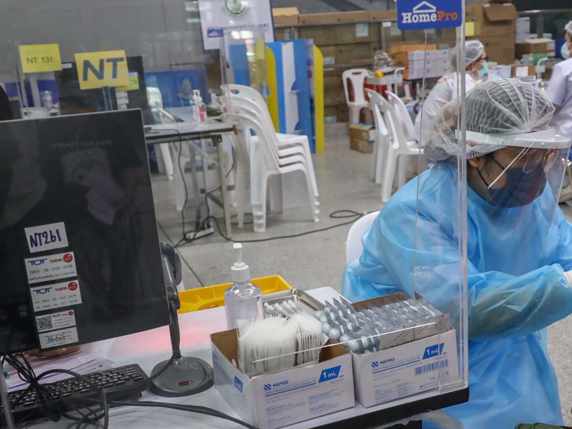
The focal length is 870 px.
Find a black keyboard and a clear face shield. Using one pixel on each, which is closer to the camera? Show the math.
Black keyboard: pixel (19, 402), depth ≈ 117.0 cm
Clear face shield: pixel (520, 173), depth ≈ 141.9 cm
Depths: 117.0 < 141.9
Closer to the camera: black keyboard
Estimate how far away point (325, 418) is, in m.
1.115
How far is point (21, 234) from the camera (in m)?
1.050
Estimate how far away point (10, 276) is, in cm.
105.8
